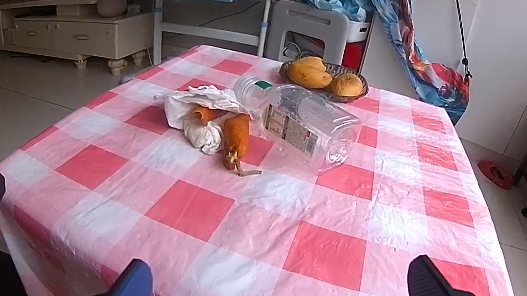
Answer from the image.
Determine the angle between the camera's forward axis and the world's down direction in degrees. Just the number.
58
